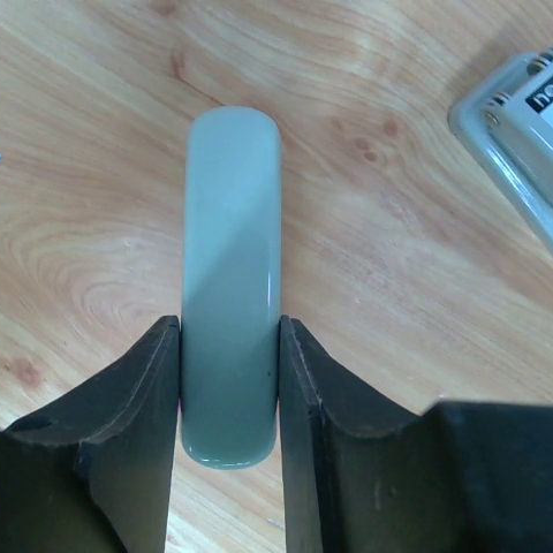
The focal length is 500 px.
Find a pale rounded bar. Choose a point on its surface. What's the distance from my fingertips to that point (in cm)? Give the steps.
Where the fingertips would meet: at (206, 333), depth ≈ 14.9 cm
Pale rounded bar: at (233, 177), depth ≈ 13.9 cm
Forward = object depth - fingertip depth = 13.9 - 14.9 = -1.0 cm
Right of the fingertips ≈ 0.8 cm
Down from the fingertips ≈ -4.5 cm
Total distance = √(forward² + right² + down²) = √((-1.0)² + 0.8² + (-4.5)²) = 4.7 cm
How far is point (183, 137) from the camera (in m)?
0.182
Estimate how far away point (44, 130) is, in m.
0.187
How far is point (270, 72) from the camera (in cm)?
17.3
